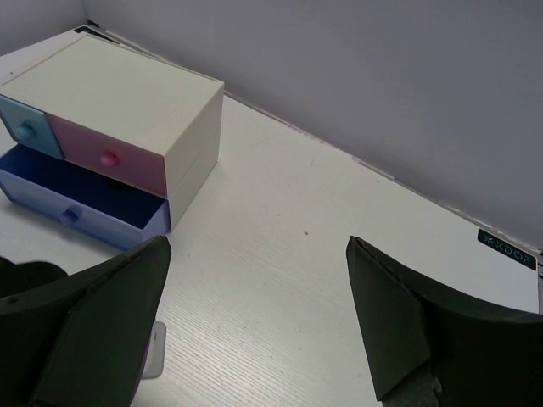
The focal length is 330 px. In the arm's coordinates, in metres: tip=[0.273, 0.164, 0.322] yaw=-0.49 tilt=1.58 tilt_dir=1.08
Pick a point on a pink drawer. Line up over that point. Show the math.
Pink drawer: pixel (89, 148)
Where the gripper would land: (219, 390)
Error right in the image ≈ -0.193 m
Error up in the image ≈ 0.234 m
Image right, in the arm's axes = (cos(yaw), sin(yaw)) = (cos(-0.49), sin(-0.49)) = (0.882, -0.471)
Image up, in the arm's axes = (-sin(yaw), cos(yaw)) = (0.471, 0.882)
Move = error right · image right + error up · image up = -0.193 · (0.882, -0.471) + 0.234 · (0.471, 0.882) = (-0.060, 0.297) m
Target = tip + move = (0.273, 0.164) + (-0.060, 0.297) = (0.213, 0.461) m
Distance to move = √((-0.060)² + 0.297²) = 0.303 m
Lined up before moving (within 0.02 m)? 0.303 ≥ 0.02, so no
